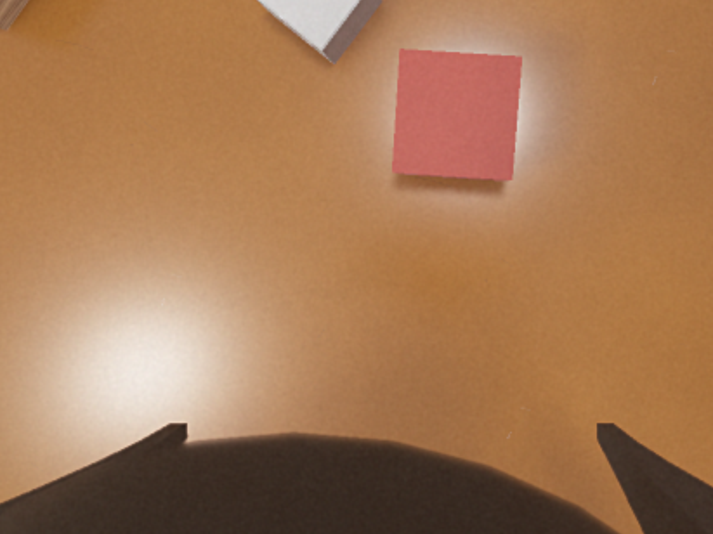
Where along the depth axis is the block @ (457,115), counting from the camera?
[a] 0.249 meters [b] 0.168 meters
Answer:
a
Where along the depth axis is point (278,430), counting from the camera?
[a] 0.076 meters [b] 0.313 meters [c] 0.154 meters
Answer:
b
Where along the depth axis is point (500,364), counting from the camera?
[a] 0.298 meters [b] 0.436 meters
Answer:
a
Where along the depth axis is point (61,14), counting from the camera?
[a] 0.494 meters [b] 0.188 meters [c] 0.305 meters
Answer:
c
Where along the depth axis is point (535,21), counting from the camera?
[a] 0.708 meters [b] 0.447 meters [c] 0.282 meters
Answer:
c
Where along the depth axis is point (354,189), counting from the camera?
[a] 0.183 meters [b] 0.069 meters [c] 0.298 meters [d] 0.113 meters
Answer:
c
